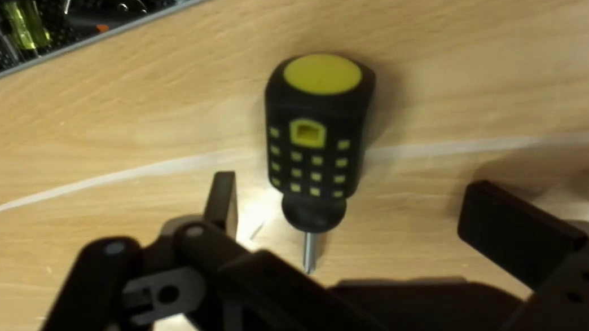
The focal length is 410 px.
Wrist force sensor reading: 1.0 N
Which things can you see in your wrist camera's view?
A stubby screwdriver, black gripper fingers, a wooden surface, and part of a tray with items in it.
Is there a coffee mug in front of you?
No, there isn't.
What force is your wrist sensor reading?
1.0 N
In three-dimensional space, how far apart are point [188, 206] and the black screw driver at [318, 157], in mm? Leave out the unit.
100
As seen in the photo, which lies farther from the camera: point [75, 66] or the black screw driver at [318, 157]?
point [75, 66]
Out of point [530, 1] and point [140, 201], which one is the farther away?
point [140, 201]
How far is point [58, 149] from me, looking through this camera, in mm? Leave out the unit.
217
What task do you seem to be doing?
I seem to be reaching to pick up a tool from a wooden surface.
